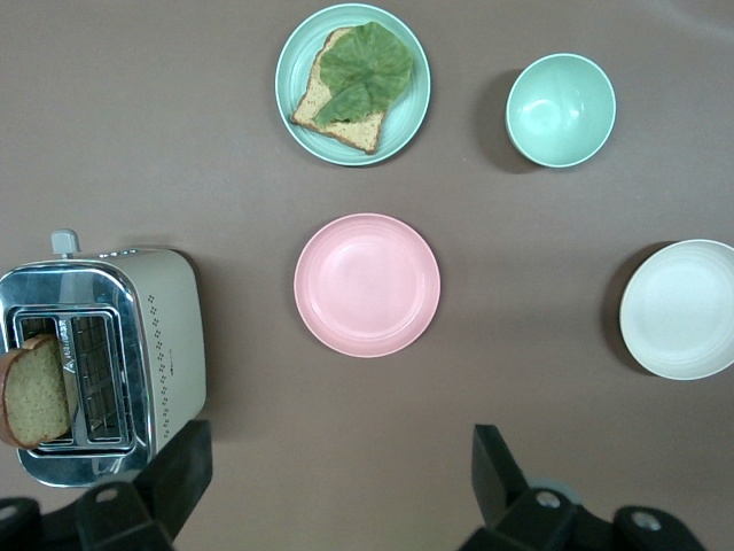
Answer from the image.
Let's figure out how wide the pink plate at (367, 284) is.
20.3 cm wide.
Tell me the distance from the viewpoint to the pink plate at (367, 284).
62.6 cm or so.
Need depth of the beige plate at (679, 308) from the camera.
Roughly 61.3 cm from the viewpoint.
